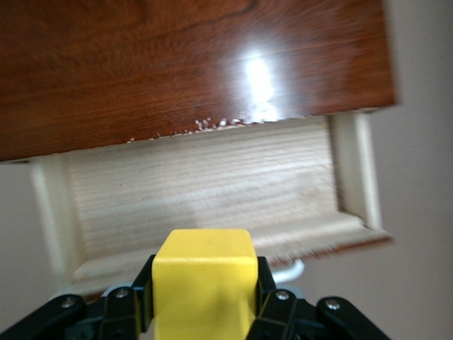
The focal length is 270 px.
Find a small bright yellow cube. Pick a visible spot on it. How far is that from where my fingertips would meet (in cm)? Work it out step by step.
Where the fingertips would meet: at (210, 270), depth ≈ 16.4 cm
Small bright yellow cube: at (205, 268), depth ≈ 12.9 cm
Ahead = object depth - fingertip depth = 12.9 - 16.4 = -3.5 cm
Right of the fingertips ≈ 0.0 cm
Down from the fingertips ≈ -1.4 cm
Straight-line distance = √(ahead² + right² + down²) = √((-3.5)² + 0.0² + (-1.4)²) = 3.8 cm
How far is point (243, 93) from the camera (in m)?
0.226
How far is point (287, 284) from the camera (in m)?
0.447
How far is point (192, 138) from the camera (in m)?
0.307
